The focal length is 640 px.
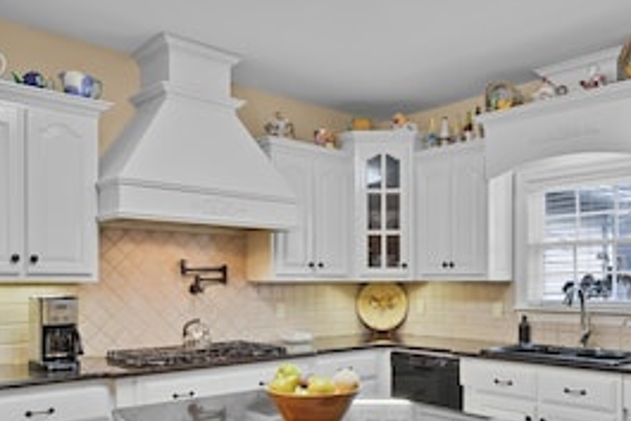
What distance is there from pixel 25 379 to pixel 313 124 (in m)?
2.80

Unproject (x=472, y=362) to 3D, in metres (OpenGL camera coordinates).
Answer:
(0.93, -0.91, -3.66)

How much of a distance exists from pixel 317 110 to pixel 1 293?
102 inches

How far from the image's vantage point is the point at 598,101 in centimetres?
351

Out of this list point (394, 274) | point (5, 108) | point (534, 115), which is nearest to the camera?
point (5, 108)

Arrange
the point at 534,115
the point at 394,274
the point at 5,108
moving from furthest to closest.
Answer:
the point at 394,274 > the point at 534,115 > the point at 5,108

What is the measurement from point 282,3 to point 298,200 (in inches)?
58.3

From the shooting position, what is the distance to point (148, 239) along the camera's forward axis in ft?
13.1

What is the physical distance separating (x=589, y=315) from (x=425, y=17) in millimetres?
1990

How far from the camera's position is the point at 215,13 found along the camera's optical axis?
132 inches

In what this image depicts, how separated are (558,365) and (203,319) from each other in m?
2.22

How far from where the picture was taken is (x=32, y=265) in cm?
322

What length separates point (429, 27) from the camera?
11.5ft

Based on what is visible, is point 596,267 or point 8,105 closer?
point 8,105

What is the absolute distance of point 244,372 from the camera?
11.9 feet

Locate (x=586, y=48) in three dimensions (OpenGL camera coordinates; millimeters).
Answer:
(1557, 903, -3708)

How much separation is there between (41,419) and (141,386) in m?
0.48

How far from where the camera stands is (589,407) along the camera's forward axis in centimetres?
309

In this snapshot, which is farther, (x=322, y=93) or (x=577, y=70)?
(x=322, y=93)

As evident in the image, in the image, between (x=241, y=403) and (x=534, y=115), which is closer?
(x=241, y=403)

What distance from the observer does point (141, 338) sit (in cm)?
388

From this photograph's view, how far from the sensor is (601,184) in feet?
12.4

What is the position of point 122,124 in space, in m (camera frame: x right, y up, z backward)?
(-1.12, 0.48, -3.95)
